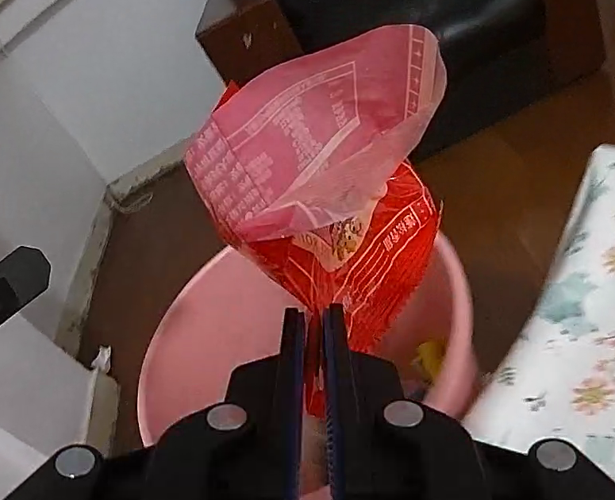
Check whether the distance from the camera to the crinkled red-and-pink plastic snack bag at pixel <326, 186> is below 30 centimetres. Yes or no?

Yes.

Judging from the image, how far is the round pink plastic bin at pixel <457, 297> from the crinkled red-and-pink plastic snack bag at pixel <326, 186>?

~14.7 centimetres.

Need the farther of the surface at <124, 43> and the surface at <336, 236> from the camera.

The surface at <124, 43>.

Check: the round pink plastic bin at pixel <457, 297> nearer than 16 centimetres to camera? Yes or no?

No.

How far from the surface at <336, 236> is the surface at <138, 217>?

~171.4 centimetres.

